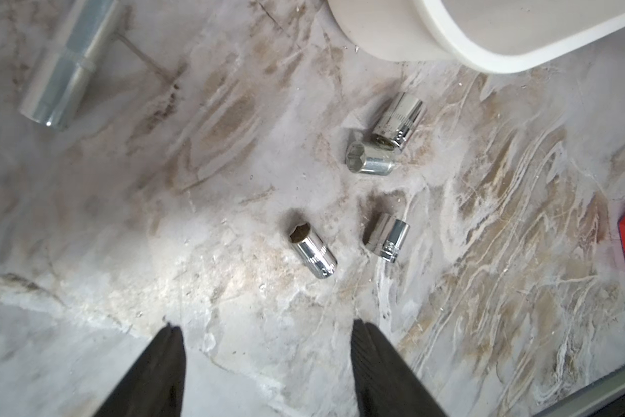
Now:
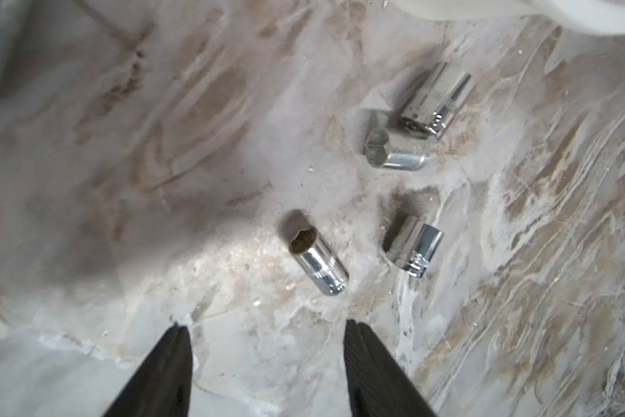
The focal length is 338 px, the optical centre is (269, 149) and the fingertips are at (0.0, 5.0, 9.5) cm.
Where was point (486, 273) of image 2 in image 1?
[447, 264]
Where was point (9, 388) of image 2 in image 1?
[60, 362]
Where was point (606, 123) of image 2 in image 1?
[532, 139]
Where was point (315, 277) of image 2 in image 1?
[310, 263]
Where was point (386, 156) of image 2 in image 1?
[362, 164]
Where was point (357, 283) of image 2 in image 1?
[343, 271]
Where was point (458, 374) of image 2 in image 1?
[430, 354]
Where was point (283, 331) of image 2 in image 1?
[284, 313]
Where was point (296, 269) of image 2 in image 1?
[294, 258]
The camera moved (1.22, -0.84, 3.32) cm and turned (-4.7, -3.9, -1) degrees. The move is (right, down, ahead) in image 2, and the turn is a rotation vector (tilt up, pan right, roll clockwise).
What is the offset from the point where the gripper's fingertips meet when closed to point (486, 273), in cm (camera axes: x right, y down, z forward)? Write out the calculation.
In image 1: (447, 264)
Lens distortion: small
With the camera's turn undone = (447, 264) rotated by (4.7, 3.9, 1) degrees = (471, 241)
Disparity in y = 241 - 273 = -32 px
Pixels from centre = 241 - 149 = 92 px
Depth = (focal length * move down - pixels from centre * move ahead) / disparity = (338 * (-0.84) - 92 * 3.32) / (-32) = (-283.92 - 305.44) / (-32) = -589.36 / (-32) = 18.4 cm
Right of the camera: about 11.8 cm
Down from the camera: about 6.3 cm
From the fingertips = (right, down, depth) - fingertips = (11.8, 6.3, 18.4) - (0.0, 5.0, 9.5) = (11.8, 1.3, 8.9) cm
Between the fingers? no
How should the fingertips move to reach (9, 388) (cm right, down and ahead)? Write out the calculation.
In image 1: (60, 362)
Lens distortion: small
With the camera's turn undone = (60, 362) rotated by (4.7, 3.9, 1) degrees = (96, 315)
Disparity in x = 96 - 9 = 87 px
Pixels from centre = 96 - 269 = -173 px
Depth = (focal length * move right - pixels from centre * move ahead) / disparity = (338 * 1.22 - (-173) * 3.32) / 87 = (412.36 - (-574.36)) / 87 = 986.72 / 87 = 11.3 cm
Right of the camera: about -8.7 cm
Down from the camera: about 7.5 cm
From the fingertips = (right, down, depth) - fingertips = (-8.7, 7.5, 11.3) - (0.0, 5.0, 9.5) = (-8.7, 2.5, 1.8) cm
Between the fingers? no
